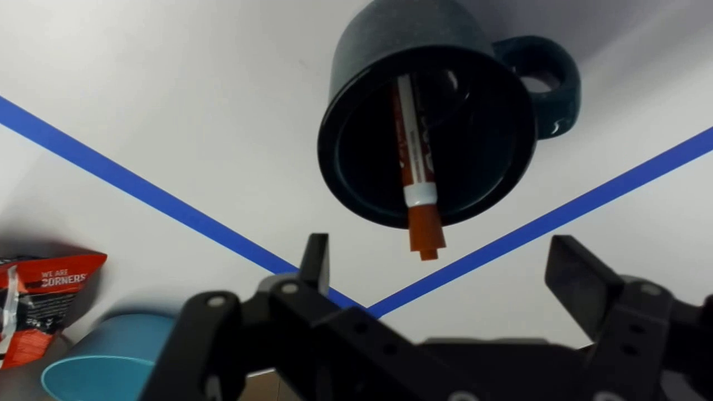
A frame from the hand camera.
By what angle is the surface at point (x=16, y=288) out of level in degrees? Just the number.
41

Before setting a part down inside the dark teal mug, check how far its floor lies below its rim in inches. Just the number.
3

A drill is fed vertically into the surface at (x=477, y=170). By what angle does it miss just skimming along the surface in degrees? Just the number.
8

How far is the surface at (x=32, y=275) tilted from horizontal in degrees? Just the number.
62

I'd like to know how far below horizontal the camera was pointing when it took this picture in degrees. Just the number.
47

